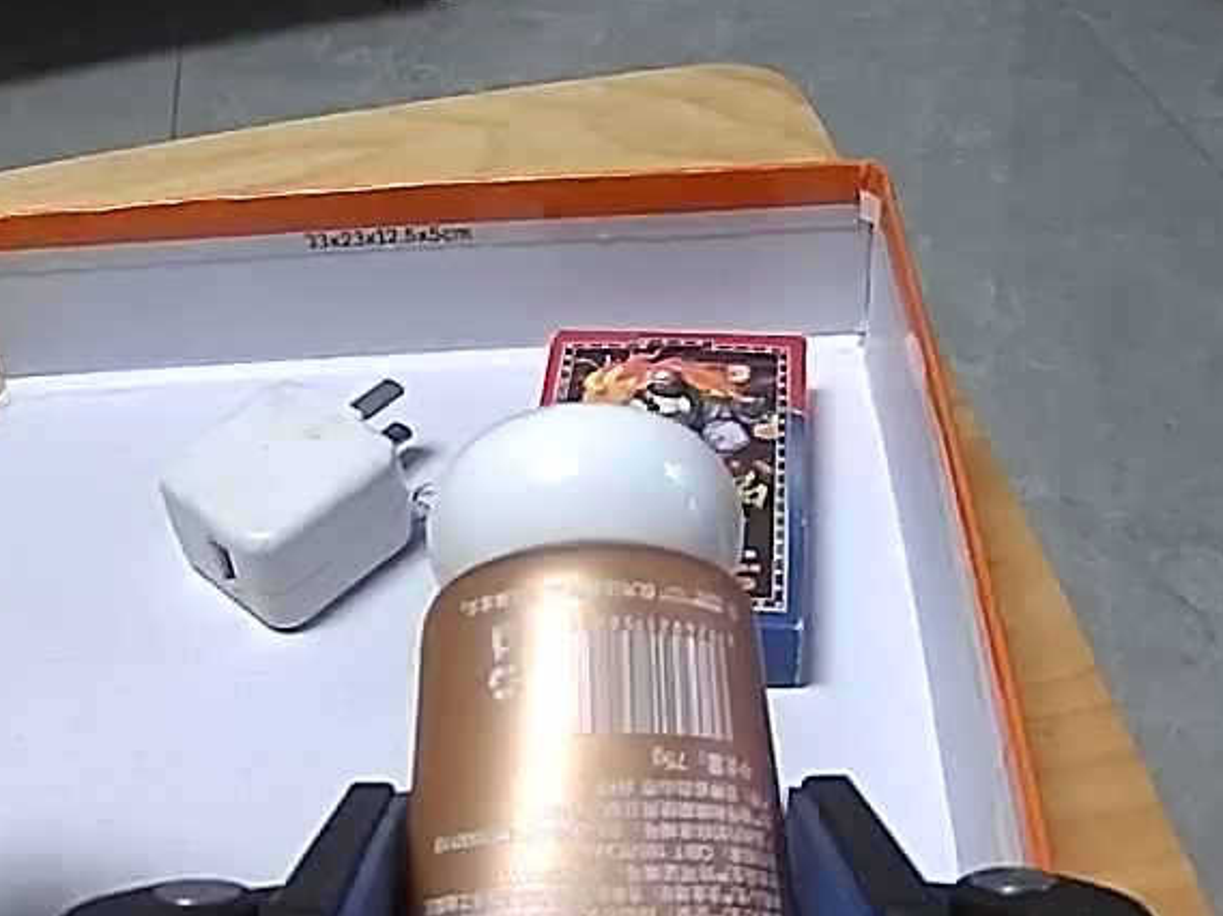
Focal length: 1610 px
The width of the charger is 0.052 m.
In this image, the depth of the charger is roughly 0.319 m.
